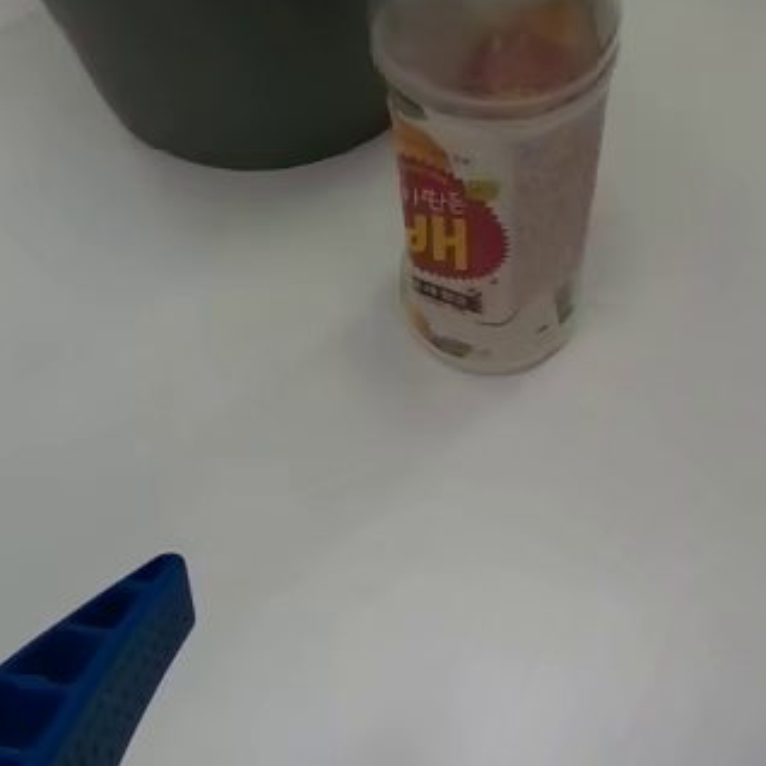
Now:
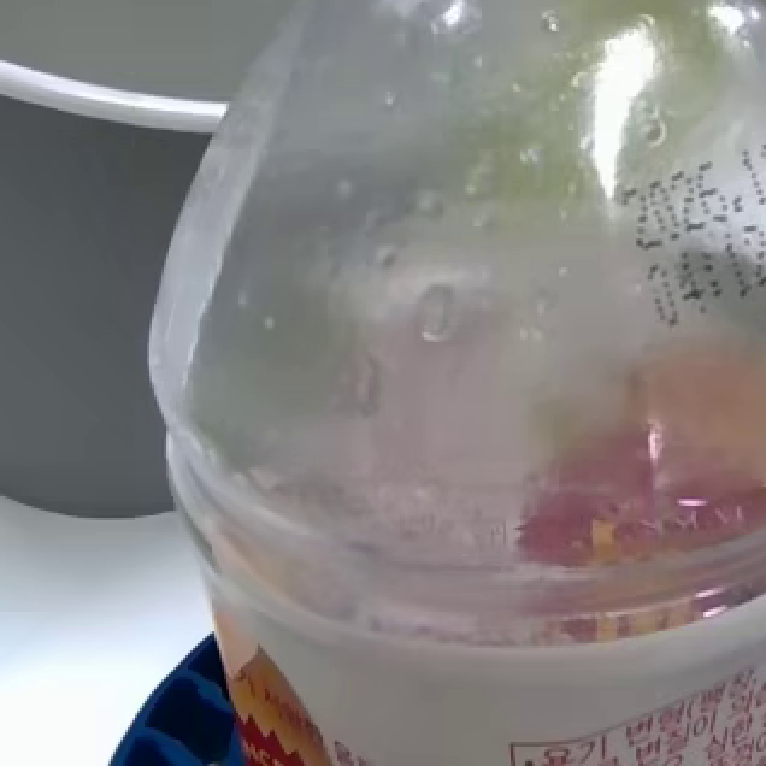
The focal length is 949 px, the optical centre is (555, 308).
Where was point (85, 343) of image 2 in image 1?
out of view
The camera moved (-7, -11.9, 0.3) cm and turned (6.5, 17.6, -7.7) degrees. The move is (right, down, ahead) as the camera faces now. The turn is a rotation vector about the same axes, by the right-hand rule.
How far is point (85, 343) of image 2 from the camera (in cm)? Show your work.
Same point in image 1: out of view, so can't triangulate
Depth ≈ 24.7 cm
